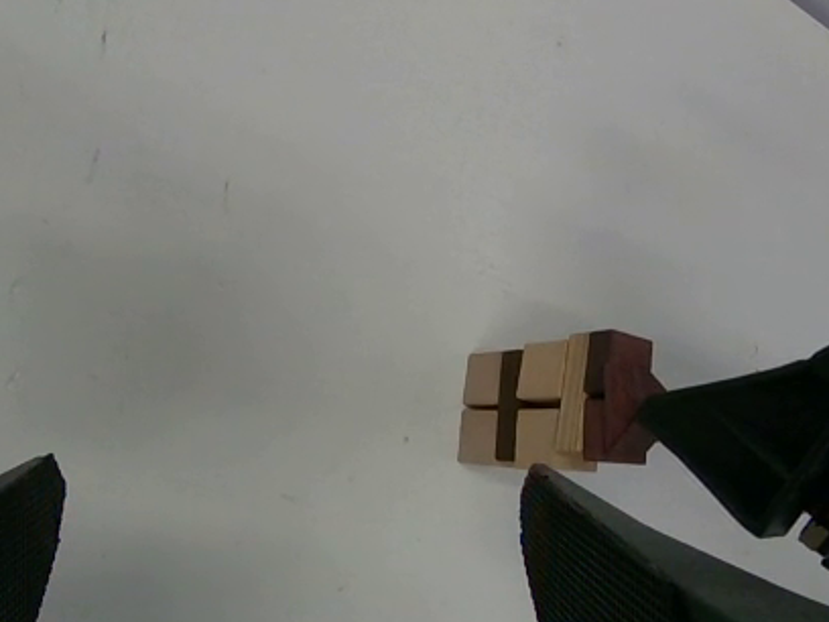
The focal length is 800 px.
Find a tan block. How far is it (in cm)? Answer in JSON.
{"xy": [545, 360], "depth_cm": 40.4}
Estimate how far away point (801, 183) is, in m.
0.64
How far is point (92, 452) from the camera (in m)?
0.35
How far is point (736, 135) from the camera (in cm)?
59.7
